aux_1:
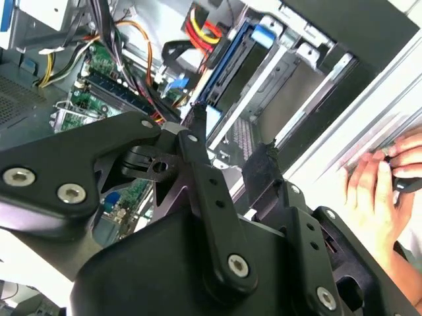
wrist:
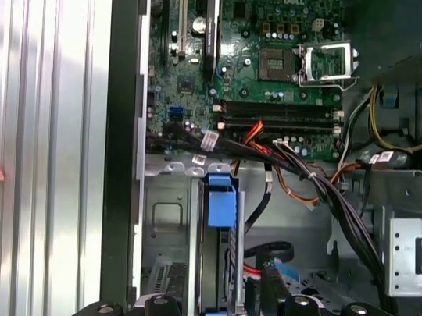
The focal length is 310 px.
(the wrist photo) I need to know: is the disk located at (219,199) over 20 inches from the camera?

Nope.

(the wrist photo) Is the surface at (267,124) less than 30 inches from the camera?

Yep.

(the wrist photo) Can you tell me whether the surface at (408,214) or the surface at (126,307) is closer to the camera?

surface at (126,307)

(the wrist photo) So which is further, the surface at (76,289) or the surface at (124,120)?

surface at (76,289)

